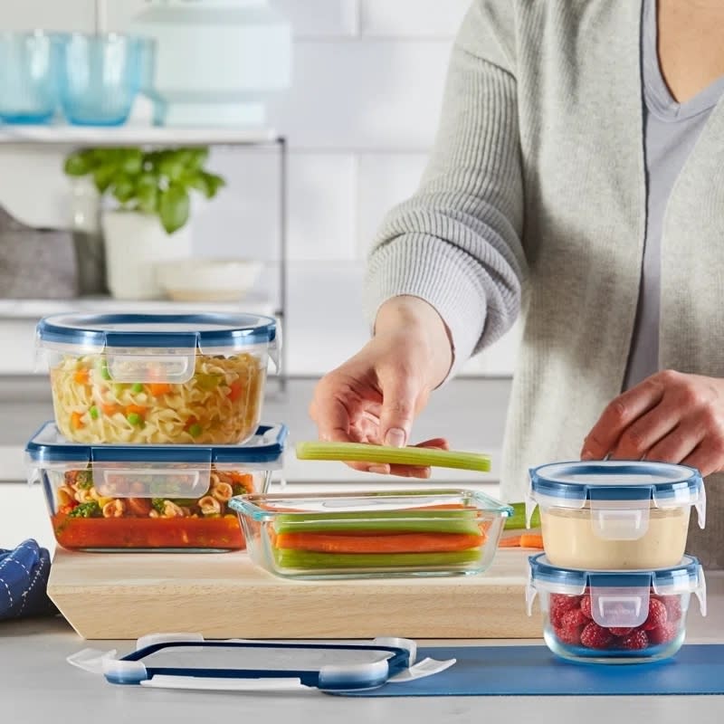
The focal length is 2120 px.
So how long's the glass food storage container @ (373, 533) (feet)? 0.6 ft.
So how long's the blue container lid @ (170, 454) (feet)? 0.6 ft.
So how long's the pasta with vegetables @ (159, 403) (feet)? 0.5 ft.
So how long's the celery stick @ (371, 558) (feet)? 0.4 ft.
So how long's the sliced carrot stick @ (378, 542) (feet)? 0.5 ft.
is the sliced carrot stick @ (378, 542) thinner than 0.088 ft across Yes.
